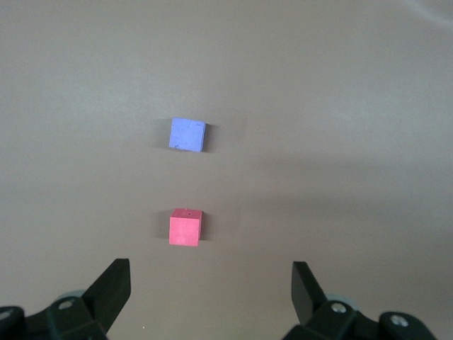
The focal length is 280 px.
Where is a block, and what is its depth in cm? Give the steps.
Pixel: (187, 132)
Endpoints: (170, 132), (203, 136)
Size in the image = √((203 − 170)² + (136 − 132)²) = 33 px
Actual size ≈ 6.4 cm
Depth = focal length × actual size ÷ size in the image = 280 × 6.4 ÷ 33 = 54.3 cm
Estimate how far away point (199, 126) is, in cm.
52.9
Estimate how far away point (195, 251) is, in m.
0.629
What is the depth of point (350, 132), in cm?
59.5
